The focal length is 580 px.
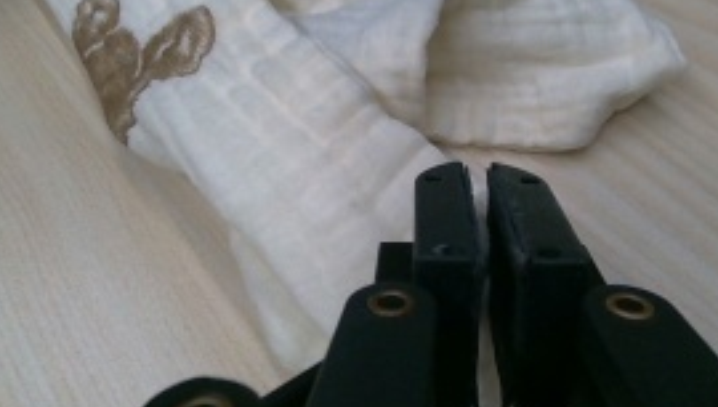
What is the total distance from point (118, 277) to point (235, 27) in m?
0.07

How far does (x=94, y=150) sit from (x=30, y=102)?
3.3 centimetres

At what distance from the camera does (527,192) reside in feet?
0.30

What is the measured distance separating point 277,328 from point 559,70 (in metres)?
0.10

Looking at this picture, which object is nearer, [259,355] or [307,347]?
[307,347]

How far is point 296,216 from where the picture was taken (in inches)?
4.91

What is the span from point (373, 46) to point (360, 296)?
9.0cm

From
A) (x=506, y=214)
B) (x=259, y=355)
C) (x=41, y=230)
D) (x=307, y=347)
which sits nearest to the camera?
(x=506, y=214)

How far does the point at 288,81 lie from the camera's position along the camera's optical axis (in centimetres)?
14.2

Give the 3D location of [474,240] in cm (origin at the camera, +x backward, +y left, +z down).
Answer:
(-7.8, -1.6, 0.5)

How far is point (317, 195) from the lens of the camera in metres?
0.12

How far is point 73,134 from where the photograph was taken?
0.19 metres

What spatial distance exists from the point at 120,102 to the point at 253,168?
0.06 meters

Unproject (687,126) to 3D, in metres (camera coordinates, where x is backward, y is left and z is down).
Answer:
(-0.158, -0.096, -0.022)

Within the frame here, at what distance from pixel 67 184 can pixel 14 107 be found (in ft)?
0.13

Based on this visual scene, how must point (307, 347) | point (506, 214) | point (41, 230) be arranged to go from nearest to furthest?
1. point (506, 214)
2. point (307, 347)
3. point (41, 230)

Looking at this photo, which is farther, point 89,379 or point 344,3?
point 344,3

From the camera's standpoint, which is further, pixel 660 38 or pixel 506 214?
pixel 660 38

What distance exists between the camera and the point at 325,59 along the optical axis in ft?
0.47

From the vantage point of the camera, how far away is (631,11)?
154mm

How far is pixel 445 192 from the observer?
3.63 inches

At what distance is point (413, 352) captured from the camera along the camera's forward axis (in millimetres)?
62

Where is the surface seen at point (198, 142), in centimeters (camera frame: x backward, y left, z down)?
(-14.4, 3.8, -1.5)
